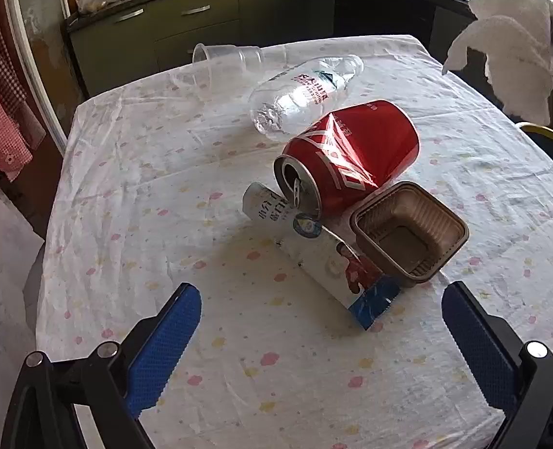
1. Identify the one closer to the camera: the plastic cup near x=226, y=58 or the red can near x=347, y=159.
the red can
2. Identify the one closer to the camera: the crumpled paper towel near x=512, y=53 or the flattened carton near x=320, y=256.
the crumpled paper towel
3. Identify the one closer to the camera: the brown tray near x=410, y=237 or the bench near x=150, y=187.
the brown tray
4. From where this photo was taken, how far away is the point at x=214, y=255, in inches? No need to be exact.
9 in
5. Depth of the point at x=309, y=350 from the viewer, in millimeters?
172 mm
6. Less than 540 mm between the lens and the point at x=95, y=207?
yes
